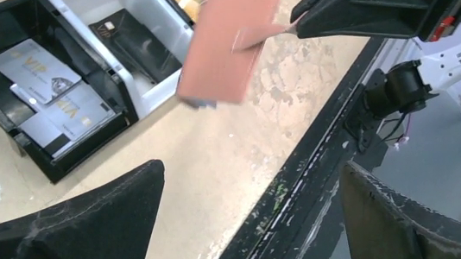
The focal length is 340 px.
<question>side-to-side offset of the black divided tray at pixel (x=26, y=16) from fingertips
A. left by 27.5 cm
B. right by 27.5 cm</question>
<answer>A</answer>
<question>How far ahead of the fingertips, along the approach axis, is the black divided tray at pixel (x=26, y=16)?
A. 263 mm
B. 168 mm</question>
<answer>A</answer>
